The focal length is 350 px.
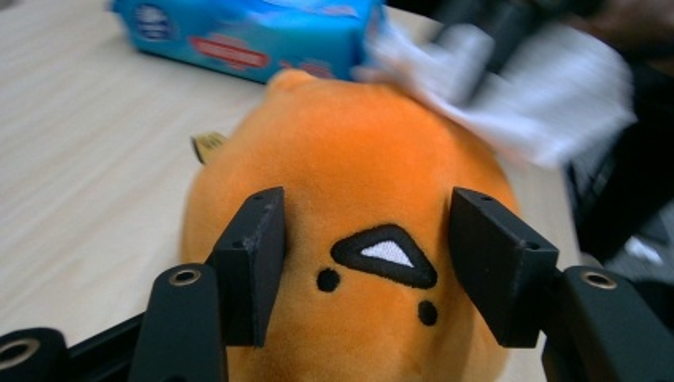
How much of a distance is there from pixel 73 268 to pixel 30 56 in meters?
0.205

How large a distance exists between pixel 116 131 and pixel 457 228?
0.225 m

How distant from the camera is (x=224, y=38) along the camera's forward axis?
25.4 cm

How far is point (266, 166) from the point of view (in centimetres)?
10.8

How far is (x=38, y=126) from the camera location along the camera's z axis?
21.8 centimetres

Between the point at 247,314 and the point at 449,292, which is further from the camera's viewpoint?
the point at 449,292

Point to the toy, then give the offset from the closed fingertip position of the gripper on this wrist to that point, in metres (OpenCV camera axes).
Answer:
[358, 209], offset (-0.004, -0.002, -0.016)

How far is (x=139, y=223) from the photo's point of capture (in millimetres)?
183

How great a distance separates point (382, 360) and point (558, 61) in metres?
0.124

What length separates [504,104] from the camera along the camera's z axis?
0.127 meters

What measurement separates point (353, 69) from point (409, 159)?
0.580 feet

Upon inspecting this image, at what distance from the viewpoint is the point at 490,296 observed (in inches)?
3.11

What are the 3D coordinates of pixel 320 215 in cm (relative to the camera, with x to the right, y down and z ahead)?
(-0.5, 0.7, 9.9)

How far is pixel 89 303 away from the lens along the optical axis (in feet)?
0.503

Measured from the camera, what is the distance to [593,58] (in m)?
0.126

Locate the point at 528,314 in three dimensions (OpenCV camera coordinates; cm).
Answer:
(4.0, 2.6, 7.2)

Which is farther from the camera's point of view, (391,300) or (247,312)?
(391,300)

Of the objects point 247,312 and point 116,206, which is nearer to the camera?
point 247,312
